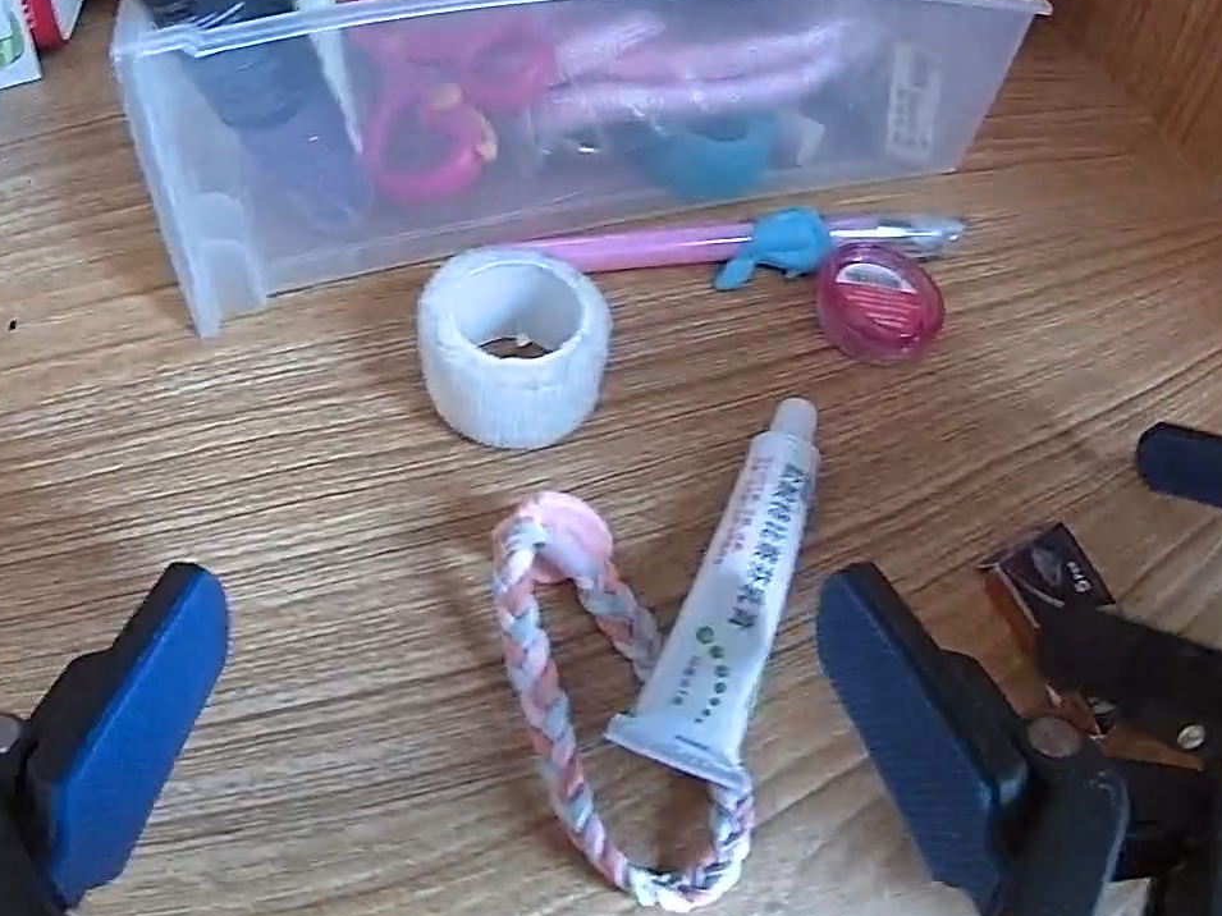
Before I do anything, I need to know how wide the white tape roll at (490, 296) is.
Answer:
1.4 inches
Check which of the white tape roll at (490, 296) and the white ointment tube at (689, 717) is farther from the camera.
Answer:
the white tape roll
